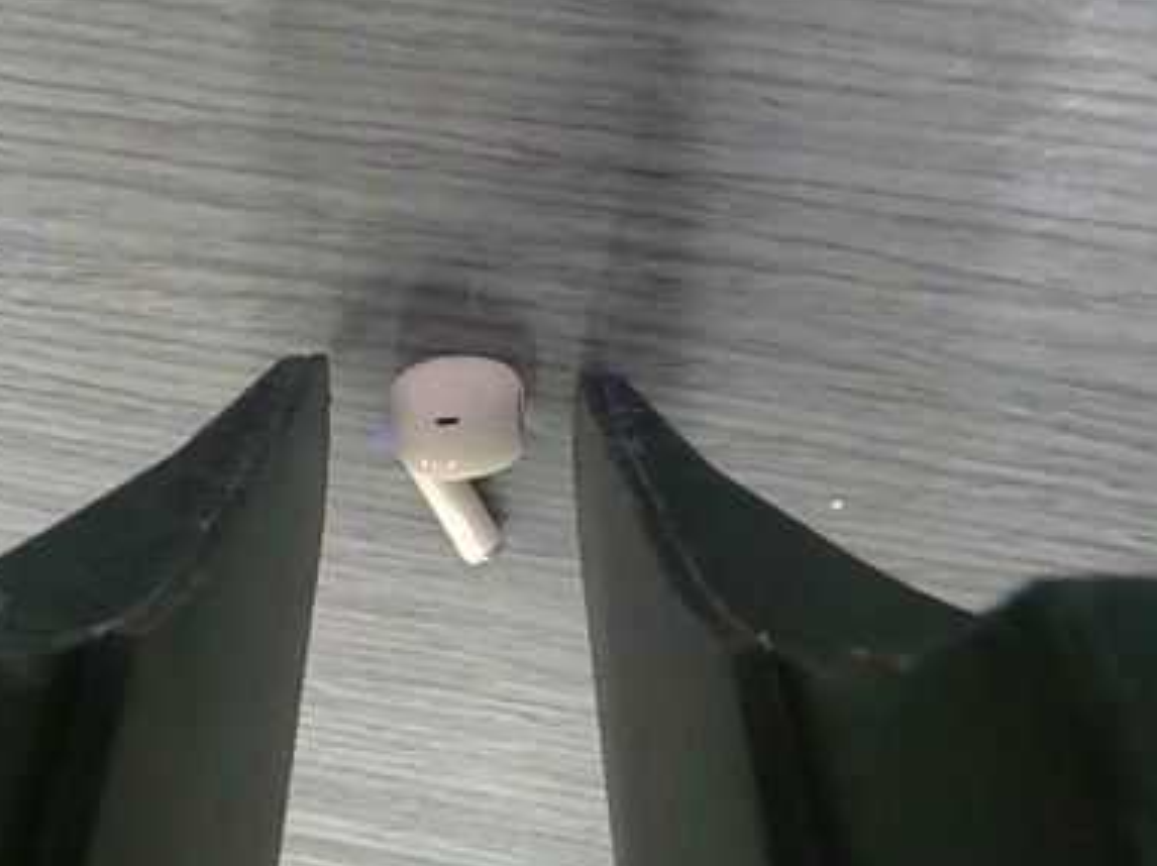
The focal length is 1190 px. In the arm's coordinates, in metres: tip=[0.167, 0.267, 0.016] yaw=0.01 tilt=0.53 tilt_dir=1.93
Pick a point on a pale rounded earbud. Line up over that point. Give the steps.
Pale rounded earbud: pixel (452, 404)
Spot straight below the gripper: (445, 408)
Offset right in the picture ≈ 0.001 m
Offset up in the picture ≈ 0.001 m
Picture right, in the arm's axes = (cos(yaw), sin(yaw)) = (cos(0.01), sin(0.01)) = (1.000, 0.010)
Picture up, in the arm's axes = (-sin(yaw), cos(yaw)) = (-0.010, 1.000)
Move = offset right × picture right + offset up × picture up = 0.001 × (1.000, 0.010) + 0.001 × (-0.010, 1.000) = (0.001, 0.001) m
Target = tip + move = (0.167, 0.267) + (0.001, 0.001) = (0.168, 0.268) m
Length of the move = √(0.001² + 0.001²) = 0.001 m
Lined up to begin with (within 0.02 m)? 0.001 < 0.02, so yes
